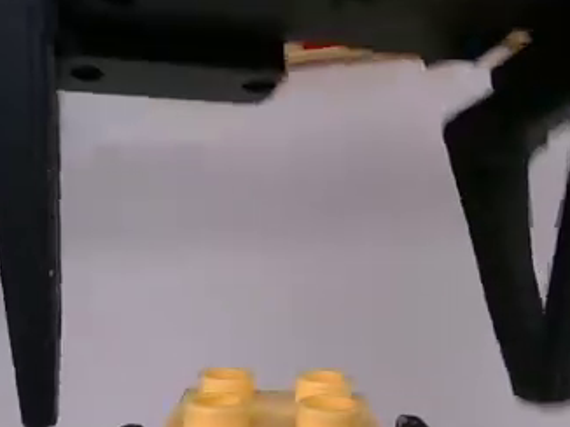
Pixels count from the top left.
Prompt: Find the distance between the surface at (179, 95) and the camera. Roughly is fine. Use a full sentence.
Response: The z-distance from the camera to the surface at (179, 95) is 16 cm.

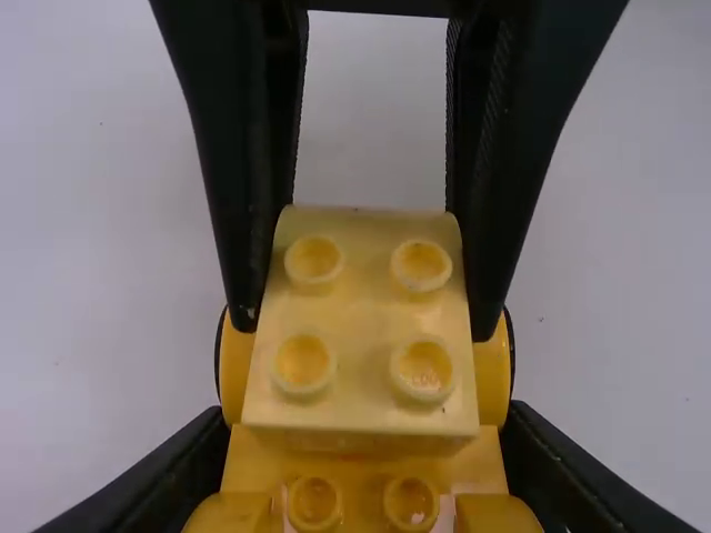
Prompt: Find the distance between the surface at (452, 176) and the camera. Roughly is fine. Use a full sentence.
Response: The z-distance from the camera to the surface at (452, 176) is 9 cm.

